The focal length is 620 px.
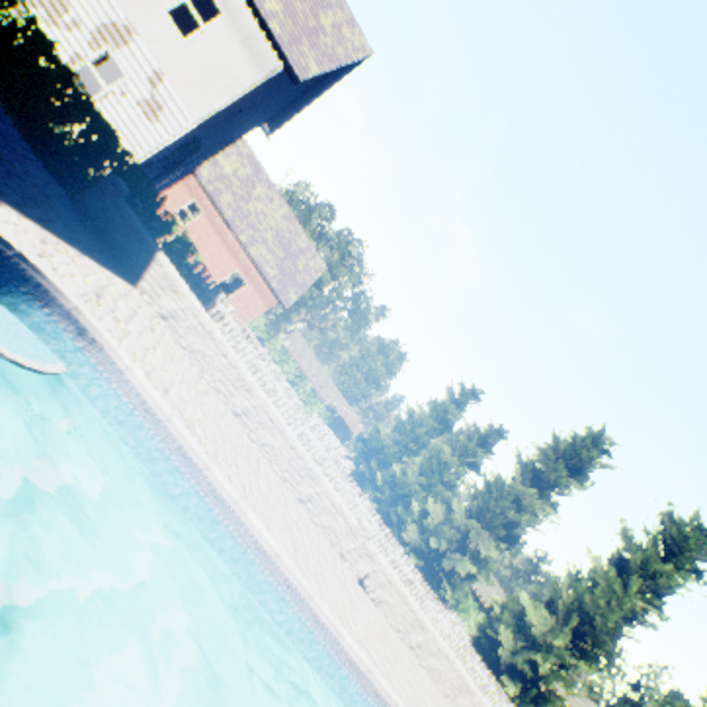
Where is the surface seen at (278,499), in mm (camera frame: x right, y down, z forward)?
(-1451, 2851, 11890)

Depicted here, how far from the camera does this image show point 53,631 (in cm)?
696

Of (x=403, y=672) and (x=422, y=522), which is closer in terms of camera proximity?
(x=403, y=672)

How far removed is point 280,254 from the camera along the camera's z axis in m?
43.1

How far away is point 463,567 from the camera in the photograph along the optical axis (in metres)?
30.9

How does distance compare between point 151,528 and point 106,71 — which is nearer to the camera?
point 151,528

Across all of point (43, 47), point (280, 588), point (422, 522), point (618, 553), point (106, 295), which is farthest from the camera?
point (422, 522)

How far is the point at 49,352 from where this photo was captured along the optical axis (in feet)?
24.8

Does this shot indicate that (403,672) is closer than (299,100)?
Yes

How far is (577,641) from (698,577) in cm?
567

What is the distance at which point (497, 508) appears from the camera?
32.1 metres

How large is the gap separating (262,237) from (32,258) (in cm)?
3592

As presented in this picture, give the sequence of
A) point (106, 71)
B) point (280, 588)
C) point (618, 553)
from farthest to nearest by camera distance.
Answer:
point (106, 71) > point (618, 553) > point (280, 588)

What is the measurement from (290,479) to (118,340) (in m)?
6.51

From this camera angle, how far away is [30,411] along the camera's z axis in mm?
6910

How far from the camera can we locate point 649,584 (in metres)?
23.8

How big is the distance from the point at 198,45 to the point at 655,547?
2460 centimetres

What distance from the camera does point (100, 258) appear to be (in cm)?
1109

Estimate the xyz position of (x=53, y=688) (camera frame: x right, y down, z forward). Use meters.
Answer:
(-3.15, 3.54, 6.34)

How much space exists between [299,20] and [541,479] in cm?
2425

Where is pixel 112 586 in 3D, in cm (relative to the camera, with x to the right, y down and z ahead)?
(-330, 322, 836)

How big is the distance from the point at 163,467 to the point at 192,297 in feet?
17.5

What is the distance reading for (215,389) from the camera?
1318 cm
